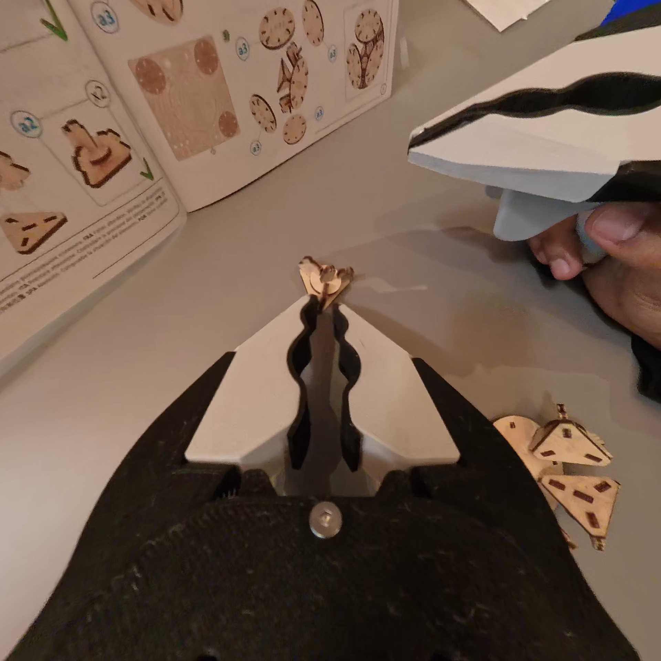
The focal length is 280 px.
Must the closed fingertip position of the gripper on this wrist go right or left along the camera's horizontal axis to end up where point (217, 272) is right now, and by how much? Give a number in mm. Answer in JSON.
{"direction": "left", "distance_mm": 63}

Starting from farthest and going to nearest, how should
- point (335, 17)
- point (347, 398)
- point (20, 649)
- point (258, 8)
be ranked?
point (335, 17)
point (258, 8)
point (347, 398)
point (20, 649)

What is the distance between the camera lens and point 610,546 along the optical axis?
154mm

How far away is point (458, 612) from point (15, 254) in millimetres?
168

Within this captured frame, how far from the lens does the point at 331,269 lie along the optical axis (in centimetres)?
15.4

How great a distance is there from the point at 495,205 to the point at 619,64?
114mm

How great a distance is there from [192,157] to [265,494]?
15.7 centimetres

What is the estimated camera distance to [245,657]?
3.7 cm

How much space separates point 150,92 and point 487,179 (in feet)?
0.458

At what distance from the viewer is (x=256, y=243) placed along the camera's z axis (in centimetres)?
16.2

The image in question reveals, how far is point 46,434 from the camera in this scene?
12.0 cm

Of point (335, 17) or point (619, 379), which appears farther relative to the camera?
point (619, 379)

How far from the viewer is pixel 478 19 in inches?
10.35

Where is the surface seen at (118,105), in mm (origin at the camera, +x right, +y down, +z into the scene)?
(-83, -88, 109)

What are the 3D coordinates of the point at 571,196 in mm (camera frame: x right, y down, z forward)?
(83, -46, 96)

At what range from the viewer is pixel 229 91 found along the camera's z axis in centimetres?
13.4

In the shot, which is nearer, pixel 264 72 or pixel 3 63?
pixel 3 63

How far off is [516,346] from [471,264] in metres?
0.061

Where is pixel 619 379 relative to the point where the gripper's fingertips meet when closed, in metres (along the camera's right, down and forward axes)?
(0.193, 0.047, 0.033)

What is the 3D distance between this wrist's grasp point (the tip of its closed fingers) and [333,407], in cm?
5.5

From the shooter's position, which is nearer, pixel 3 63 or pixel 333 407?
pixel 3 63

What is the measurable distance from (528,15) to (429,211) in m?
0.285

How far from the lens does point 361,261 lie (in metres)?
0.173

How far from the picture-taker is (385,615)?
0.040 m

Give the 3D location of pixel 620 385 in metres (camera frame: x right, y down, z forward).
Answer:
(0.193, 0.037, 0.184)

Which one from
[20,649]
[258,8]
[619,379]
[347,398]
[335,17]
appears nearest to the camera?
[20,649]

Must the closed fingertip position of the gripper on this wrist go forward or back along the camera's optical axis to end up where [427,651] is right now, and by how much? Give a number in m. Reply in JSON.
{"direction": "back", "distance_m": 0.116}
